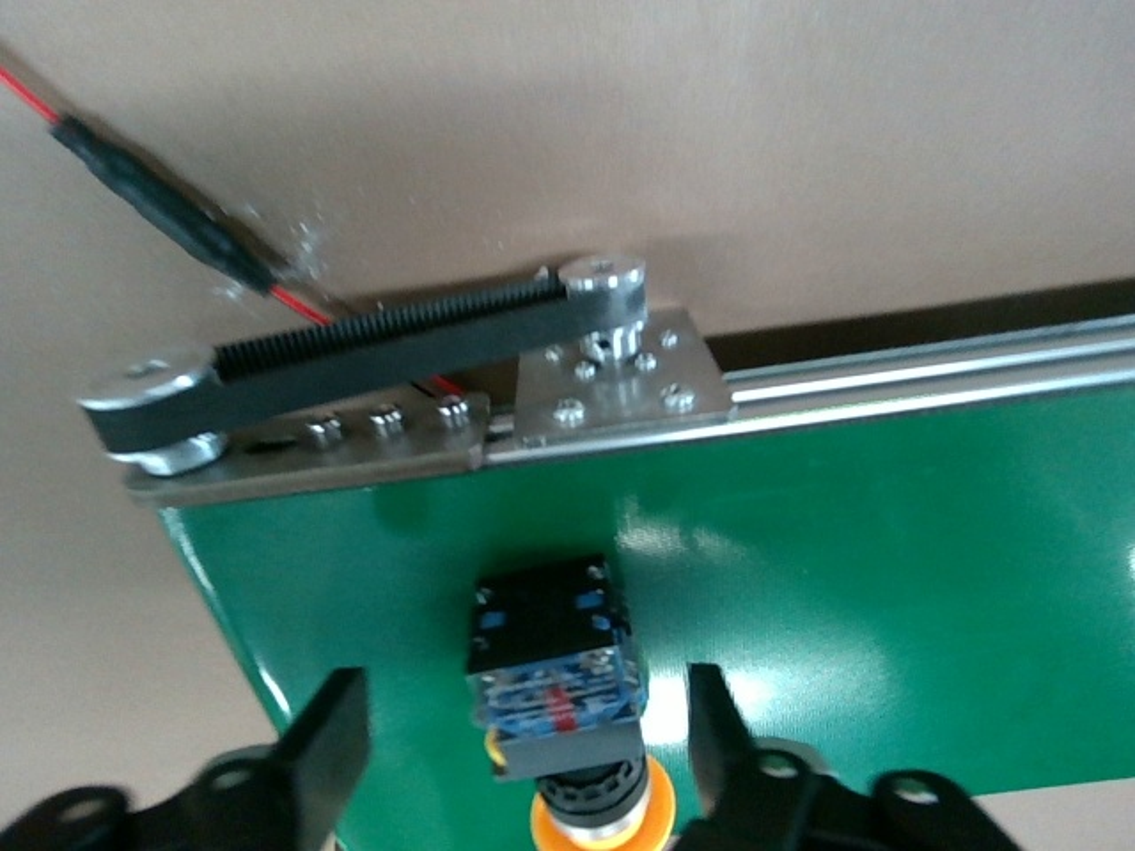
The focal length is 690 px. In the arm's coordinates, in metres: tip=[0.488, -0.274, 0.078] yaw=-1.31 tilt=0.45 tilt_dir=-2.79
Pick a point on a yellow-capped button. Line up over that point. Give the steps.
Yellow-capped button: pixel (555, 681)
Spot straight below the gripper: (530, 692)
Error right in the image ≈ 0.006 m
Error up in the image ≈ 0.019 m
Image right, in the arm's axes = (cos(yaw), sin(yaw)) = (cos(-1.31), sin(-1.31)) = (0.258, -0.966)
Image up, in the arm's axes = (-sin(yaw), cos(yaw)) = (0.966, 0.258)
Move = error right × image right + error up × image up = 0.006 × (0.258, -0.966) + 0.019 × (0.966, 0.258) = (0.020, -0.001) m
New position = tip + move = (0.488, -0.274) + (0.020, -0.001) = (0.508, -0.275) m
Distance to move = √(0.020² + (-0.001)²) = 0.02002 m
Lined up before the move (within 0.02 m)? 0.02002 ≥ 0.02, so no
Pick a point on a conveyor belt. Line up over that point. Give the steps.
Conveyor belt: pixel (852, 532)
Spot straight below the gripper: (530, 692)
Error right in the image ≈ 0.078 m
Error up in the image ≈ 0.033 m
Image right, in the arm's axes = (cos(yaw), sin(yaw)) = (cos(-1.31), sin(-1.31)) = (0.258, -0.966)
Image up, in the arm's axes = (-sin(yaw), cos(yaw)) = (0.966, 0.258)
Move = error right × image right + error up × image up = 0.078 × (0.258, -0.966) + 0.033 × (0.966, 0.258) = (0.052, -0.067) m
New position = tip + move = (0.488, -0.274) + (0.052, -0.067) = (0.540, -0.341) m
Distance to move = √(0.052² + (-0.067)²) = 0.085 m
Lined up before the move (within 0.02 m)? 0.085 ≥ 0.02, so no
